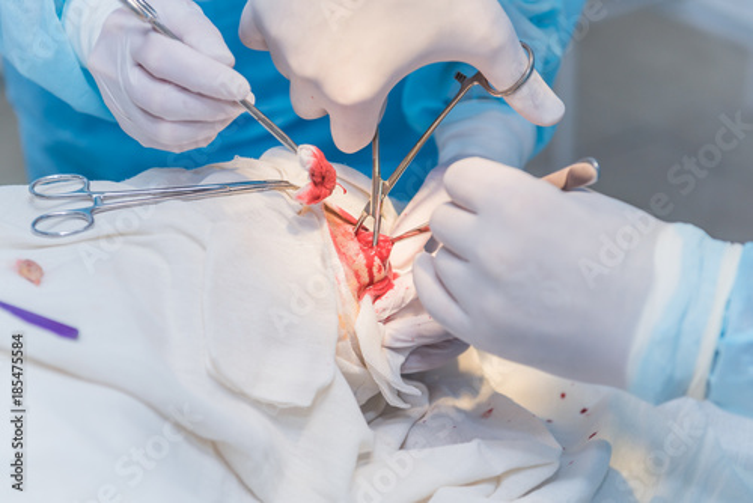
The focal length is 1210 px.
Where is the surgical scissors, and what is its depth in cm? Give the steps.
Location: (122, 199)
Endpoints: (32, 223), (291, 184)
Apparent span = √((291 - 32)² + (223 - 184)²) = 262 px
Physical span ≈ 16.0 cm
Depth = focal length × physical span / apparent span = 1210 × 16.0 / 262 = 73.9 cm
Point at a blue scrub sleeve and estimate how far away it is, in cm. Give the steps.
Location: (684, 313)
Endpoints: (655, 402), (708, 235)
Apparent span = √((708 - 655)² + (402 - 235)²) = 175 px
Physical span ≈ 8.9 cm
Depth = focal length × physical span / apparent span = 1210 × 8.9 / 175 = 61.5 cm
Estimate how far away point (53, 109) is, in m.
0.927
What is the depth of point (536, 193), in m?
0.645
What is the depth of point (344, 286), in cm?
74.0
